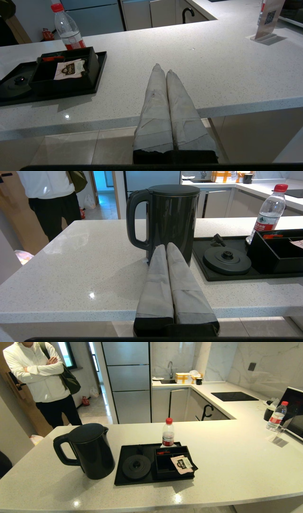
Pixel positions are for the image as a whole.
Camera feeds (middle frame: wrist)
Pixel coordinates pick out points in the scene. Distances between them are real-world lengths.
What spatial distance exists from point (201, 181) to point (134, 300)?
2.272 m

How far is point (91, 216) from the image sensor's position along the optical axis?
3.943 metres

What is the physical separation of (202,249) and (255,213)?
1.483m

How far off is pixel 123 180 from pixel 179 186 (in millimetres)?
1745

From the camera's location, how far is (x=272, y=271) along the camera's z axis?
434 millimetres

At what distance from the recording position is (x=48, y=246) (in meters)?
0.625

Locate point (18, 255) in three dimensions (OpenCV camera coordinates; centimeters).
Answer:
(-158.8, -4.8, 180.5)

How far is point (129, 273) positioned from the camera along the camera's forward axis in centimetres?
47.1

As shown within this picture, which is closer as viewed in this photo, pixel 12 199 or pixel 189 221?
pixel 189 221

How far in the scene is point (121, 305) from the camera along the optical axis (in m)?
0.371

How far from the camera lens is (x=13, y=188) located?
167.9 cm

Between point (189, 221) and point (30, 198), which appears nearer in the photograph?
point (189, 221)

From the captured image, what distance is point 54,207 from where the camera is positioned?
4.741 feet

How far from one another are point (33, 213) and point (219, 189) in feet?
7.808

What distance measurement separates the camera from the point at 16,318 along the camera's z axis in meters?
0.371

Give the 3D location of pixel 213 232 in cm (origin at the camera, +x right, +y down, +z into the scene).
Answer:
(27.9, -12.2, 71.3)

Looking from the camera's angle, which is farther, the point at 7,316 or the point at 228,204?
the point at 228,204
